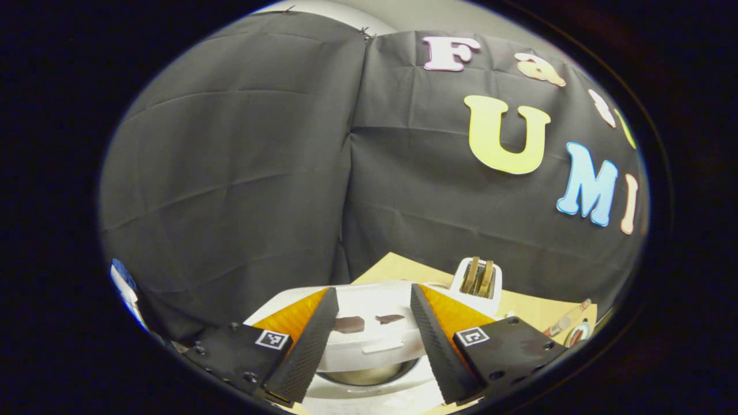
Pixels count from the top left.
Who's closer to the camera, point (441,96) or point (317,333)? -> Point (317,333).
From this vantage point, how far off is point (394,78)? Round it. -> 0.47 m.
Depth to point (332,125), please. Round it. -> 0.56 m.
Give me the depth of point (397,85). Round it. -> 0.48 m.
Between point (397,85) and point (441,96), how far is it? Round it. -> 0.16 m.
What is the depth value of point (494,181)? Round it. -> 0.43 m.
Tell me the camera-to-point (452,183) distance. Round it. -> 0.51 m.
